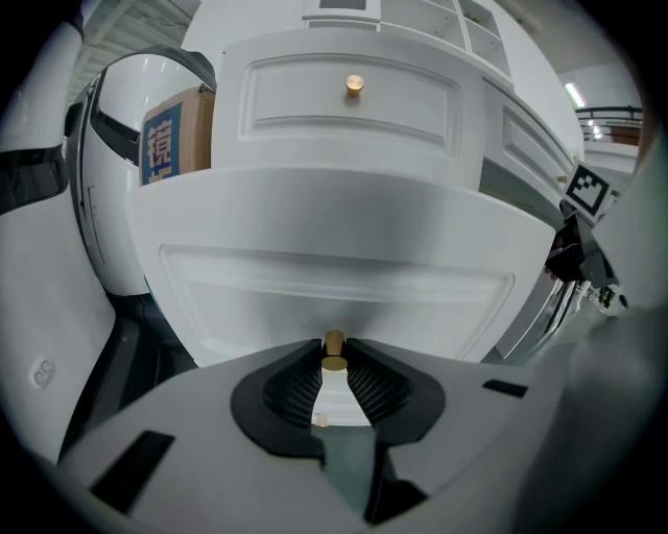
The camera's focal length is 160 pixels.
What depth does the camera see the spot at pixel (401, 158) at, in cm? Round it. 16 centimetres
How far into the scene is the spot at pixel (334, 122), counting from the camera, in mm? 144 millimetres
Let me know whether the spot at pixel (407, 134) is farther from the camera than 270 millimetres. no
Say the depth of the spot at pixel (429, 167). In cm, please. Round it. 16 centimetres
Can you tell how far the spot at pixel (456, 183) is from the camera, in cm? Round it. 17 centimetres
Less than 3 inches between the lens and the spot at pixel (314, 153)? no
